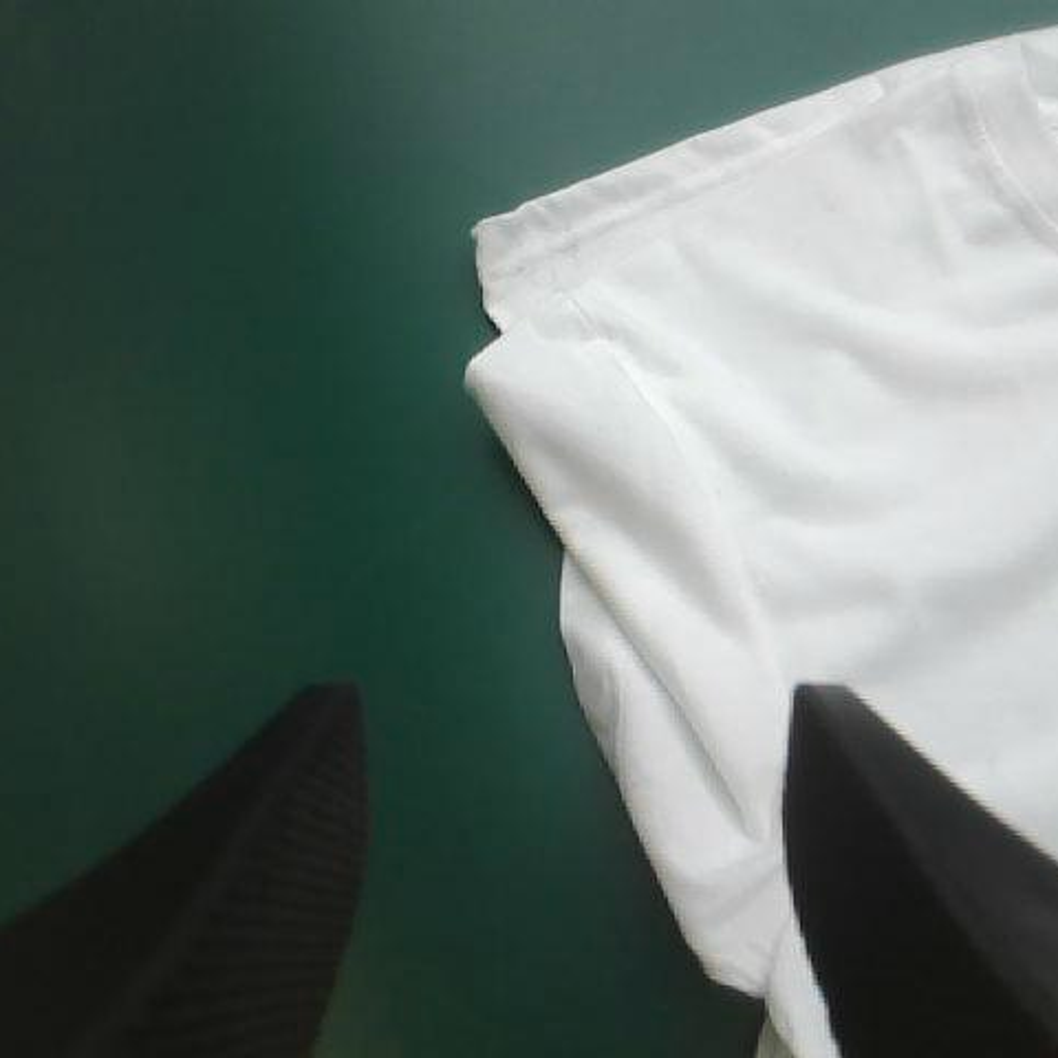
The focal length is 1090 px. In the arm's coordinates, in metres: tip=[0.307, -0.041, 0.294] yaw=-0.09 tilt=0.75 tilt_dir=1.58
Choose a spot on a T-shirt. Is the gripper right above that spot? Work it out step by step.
T-shirt: pixel (880, 391)
Spot straight below the gripper: (649, 852)
Error right in the image ≈ 0.084 m
Error up in the image ≈ 0.144 m
Image right, in the arm's axes = (cos(yaw), sin(yaw)) = (cos(-0.09), sin(-0.09)) = (0.996, -0.090)
Image up, in the arm's axes = (-sin(yaw), cos(yaw)) = (0.090, 0.996)
Move = error right · image right + error up · image up = 0.084 · (0.996, -0.090) + 0.144 · (0.090, 0.996) = (0.097, 0.136) m
Target = tip + move = (0.307, -0.041) + (0.097, 0.136) = (0.404, 0.095) m
Distance to move = √(0.097² + 0.136²) = 0.167 m
Lined up (within 0.02 m)? 0.167 ≥ 0.02, so no
